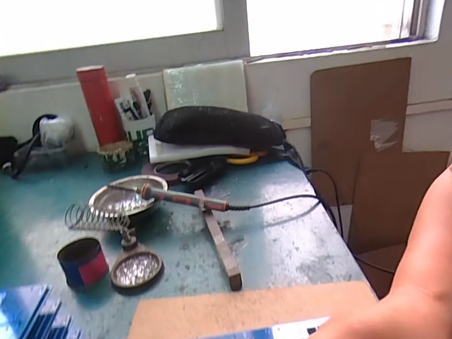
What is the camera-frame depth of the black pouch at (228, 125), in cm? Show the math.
Edge pixels: (155, 127), (286, 135)
Physical size across the line of sight ~ 29.1 cm
Apparent size = sqrt((286 - 155)**2 + (135 - 127)**2) = 131 px
Focal length ~ 310 px
Depth = focal length * physical size / apparent size = 310 * 29.1 / 131 = 68.9 cm
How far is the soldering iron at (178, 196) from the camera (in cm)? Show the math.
Edge pixels: (110, 184), (232, 210)
Physical size across the line of sight ~ 20.0 cm
Apparent size = sqrt((232 - 110)**2 + (210 - 184)**2) = 125 px
Depth = focal length * physical size / apparent size = 310 * 20.0 / 125 = 49.6 cm
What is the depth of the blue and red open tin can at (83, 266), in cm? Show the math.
Edge pixels: (74, 240), (92, 286)
Physical size across the line of sight ~ 6.5 cm
Apparent size = sqrt((92 - 74)**2 + (286 - 240)**2) = 49 px
Depth = focal length * physical size / apparent size = 310 * 6.5 / 49 = 41.1 cm
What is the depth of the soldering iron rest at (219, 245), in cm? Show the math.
Edge pixels: (199, 189), (240, 290)
Physical size across the line of sight ~ 16.3 cm
Apparent size = sqrt((240 - 199)**2 + (290 - 189)**2) = 109 px
Depth = focal length * physical size / apparent size = 310 * 16.3 / 109 = 46.4 cm
